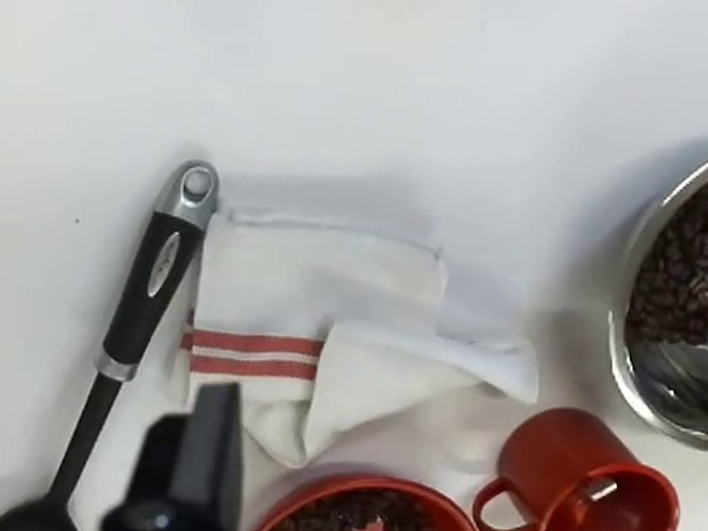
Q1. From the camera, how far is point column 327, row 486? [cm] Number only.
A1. 56.0

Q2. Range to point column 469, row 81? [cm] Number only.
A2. 55.6

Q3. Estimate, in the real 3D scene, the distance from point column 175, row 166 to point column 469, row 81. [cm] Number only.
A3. 17.2

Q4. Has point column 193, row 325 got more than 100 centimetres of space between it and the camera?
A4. no

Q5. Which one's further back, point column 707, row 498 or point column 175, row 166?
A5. point column 707, row 498

